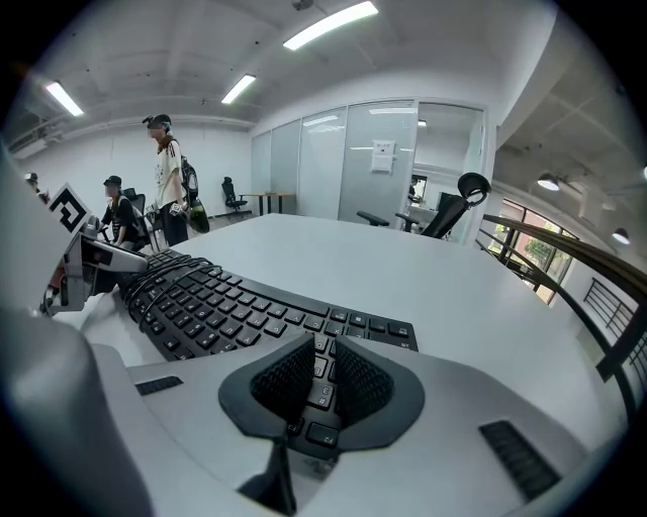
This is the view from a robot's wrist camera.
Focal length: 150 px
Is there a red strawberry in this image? no
Please tell me the depth of the keys located at (203, 302) as seen from the camera. 0.14 m
I want the depth gap: how far behind the surface at (371, 293) is the surface at (247, 180)? 3.91 m
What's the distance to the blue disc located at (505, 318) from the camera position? can't see any blue disc
